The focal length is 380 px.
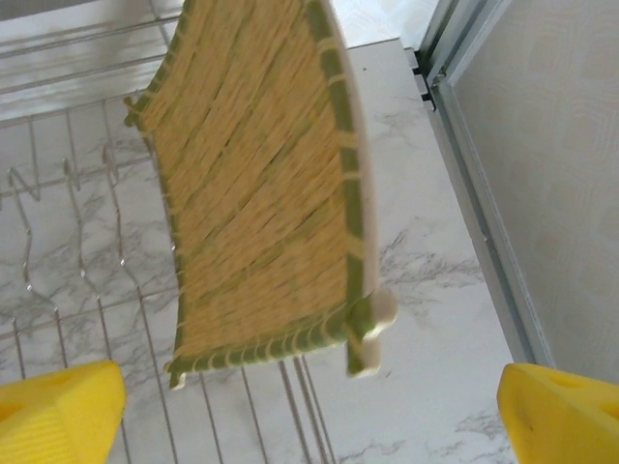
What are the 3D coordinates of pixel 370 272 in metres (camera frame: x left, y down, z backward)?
(-0.016, 0.009, -0.097)

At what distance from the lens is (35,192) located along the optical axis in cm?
32.2

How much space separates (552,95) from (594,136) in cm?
4.7

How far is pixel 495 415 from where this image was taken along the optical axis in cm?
29.8

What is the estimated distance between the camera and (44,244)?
12.36 inches

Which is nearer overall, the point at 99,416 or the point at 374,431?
the point at 99,416

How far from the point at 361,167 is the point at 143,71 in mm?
279

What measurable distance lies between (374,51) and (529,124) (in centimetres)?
15.5

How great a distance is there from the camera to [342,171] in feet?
0.372

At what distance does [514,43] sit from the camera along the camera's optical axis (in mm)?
301

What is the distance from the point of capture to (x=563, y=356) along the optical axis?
32.5 centimetres

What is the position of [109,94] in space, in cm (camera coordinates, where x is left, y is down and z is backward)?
(17.3, -12.2, -32.7)

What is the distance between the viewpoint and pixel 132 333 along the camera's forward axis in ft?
0.989

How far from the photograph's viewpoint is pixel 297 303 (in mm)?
151

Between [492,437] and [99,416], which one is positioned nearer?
[99,416]

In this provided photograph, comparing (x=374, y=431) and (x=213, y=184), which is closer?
(x=213, y=184)

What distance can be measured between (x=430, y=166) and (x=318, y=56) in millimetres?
239
